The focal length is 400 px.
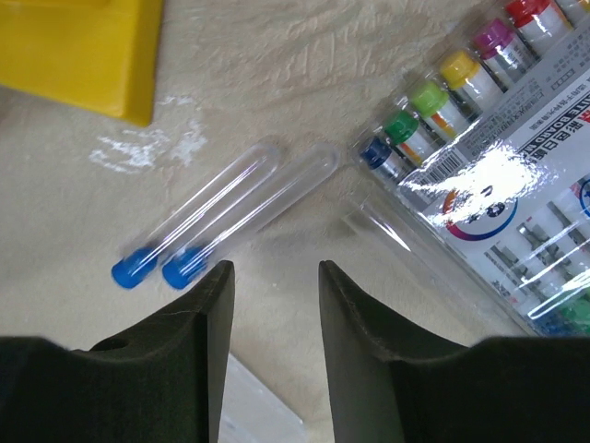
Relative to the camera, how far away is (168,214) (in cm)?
16.0

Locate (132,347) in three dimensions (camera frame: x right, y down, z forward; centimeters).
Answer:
(-2.9, 2.2, 6.9)

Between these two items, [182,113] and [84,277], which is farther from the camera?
[84,277]

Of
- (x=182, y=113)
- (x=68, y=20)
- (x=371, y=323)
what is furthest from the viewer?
(x=182, y=113)

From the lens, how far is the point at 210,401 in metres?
0.09

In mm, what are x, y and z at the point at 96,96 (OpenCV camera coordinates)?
(-63, -40, 125)

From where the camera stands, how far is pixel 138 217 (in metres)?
0.16

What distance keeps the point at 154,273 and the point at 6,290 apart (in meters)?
0.07

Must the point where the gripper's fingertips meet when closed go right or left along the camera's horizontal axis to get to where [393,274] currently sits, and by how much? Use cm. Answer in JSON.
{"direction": "right", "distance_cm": 4.9}

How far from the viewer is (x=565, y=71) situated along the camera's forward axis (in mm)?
124

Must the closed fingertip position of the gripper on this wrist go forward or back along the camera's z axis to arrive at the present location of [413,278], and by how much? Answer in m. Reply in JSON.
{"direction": "forward", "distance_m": 0.023}

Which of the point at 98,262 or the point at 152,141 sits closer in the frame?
the point at 152,141

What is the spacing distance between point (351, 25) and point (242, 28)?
35mm

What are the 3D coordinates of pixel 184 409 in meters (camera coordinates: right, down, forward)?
(-0.020, 0.033, 0.070)

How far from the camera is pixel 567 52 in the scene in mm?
122

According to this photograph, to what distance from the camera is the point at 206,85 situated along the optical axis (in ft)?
0.46

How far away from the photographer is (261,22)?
13.1 centimetres

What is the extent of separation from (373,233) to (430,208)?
0.03m

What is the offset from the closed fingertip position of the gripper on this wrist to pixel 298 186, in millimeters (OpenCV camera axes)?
(8, -31, 6)

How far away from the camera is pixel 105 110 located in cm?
12.7

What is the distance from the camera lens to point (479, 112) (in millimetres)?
130

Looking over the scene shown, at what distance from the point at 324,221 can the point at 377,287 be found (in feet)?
0.13

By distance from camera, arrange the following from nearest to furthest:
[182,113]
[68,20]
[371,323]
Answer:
[371,323] → [68,20] → [182,113]

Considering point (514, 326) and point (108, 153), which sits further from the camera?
point (514, 326)

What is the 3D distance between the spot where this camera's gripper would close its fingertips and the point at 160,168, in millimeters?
58

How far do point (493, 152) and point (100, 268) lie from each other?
0.16 meters

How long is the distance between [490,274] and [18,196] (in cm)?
19.0
